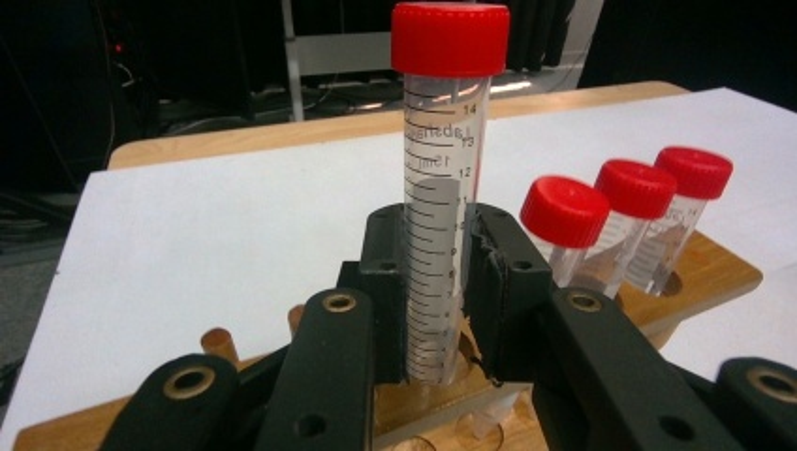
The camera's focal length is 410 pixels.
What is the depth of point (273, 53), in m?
1.989
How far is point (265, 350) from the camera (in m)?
0.216
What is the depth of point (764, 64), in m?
0.991
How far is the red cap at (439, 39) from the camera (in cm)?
6.4
